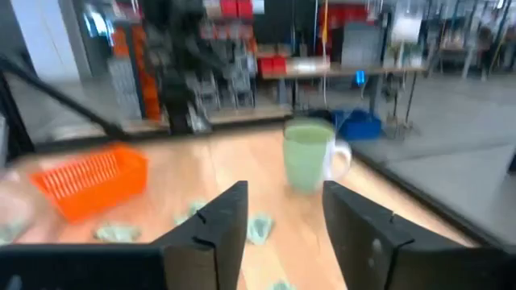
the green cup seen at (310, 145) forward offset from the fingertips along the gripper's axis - 287 mm
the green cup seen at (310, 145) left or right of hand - right
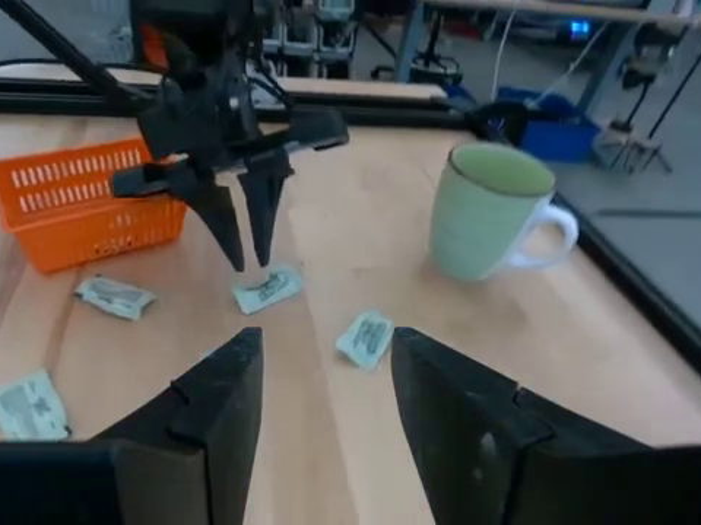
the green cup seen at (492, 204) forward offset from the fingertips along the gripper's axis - 262 mm
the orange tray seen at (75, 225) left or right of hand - left
